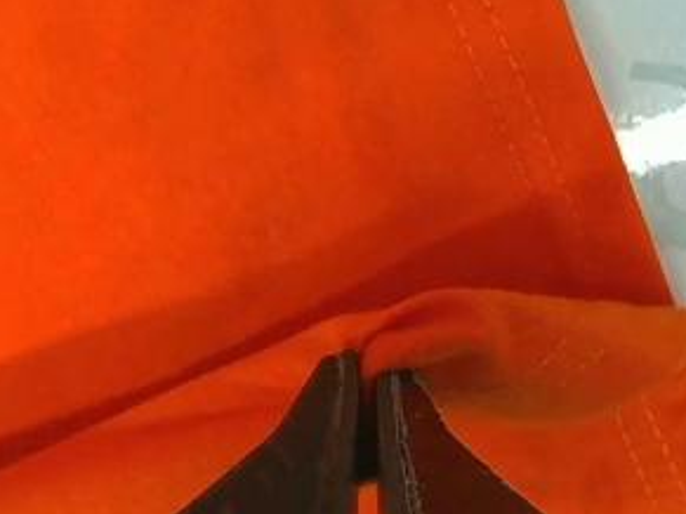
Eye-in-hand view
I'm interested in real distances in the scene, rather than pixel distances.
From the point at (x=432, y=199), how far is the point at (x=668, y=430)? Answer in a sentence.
The Euclidean distance from the point at (x=432, y=199) to the point at (x=668, y=430) measures 2.5 inches.

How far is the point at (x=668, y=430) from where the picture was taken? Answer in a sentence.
Seen from the camera, the point at (x=668, y=430) lies at a depth of 6.9 inches.

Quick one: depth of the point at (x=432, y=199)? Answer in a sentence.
The distance from the camera to the point at (x=432, y=199) is 6.8 inches.

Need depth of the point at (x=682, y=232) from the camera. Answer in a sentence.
The point at (x=682, y=232) sits 6.7 inches from the camera.

